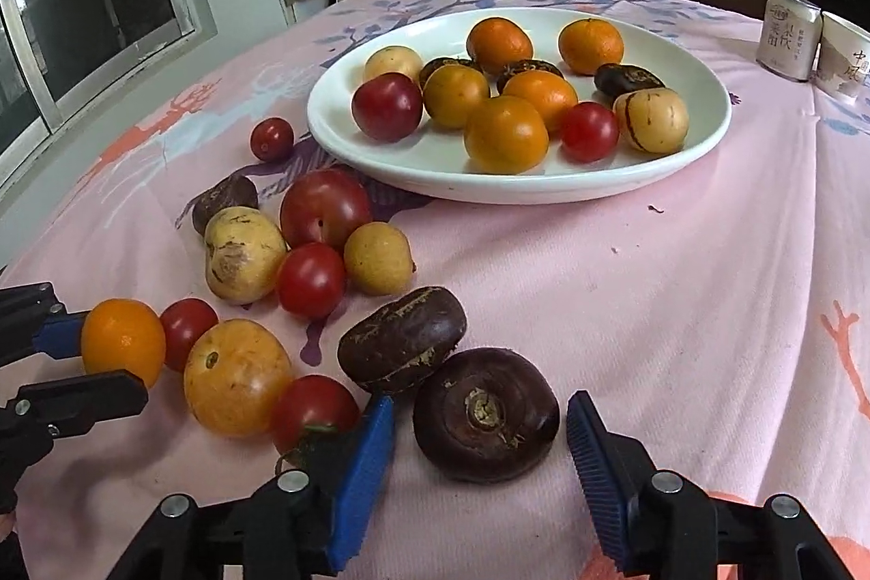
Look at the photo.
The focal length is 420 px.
Operator: From this photo, how wide is the dark purple-brown fruit at 485,416 in m?
Robot: Best guess: 0.040 meters.
Operator: Can you estimate how far the pink deer-print cloth at 800,314 is from the drink can at 788,35 in m?
Robot: The distance is about 0.344 meters.
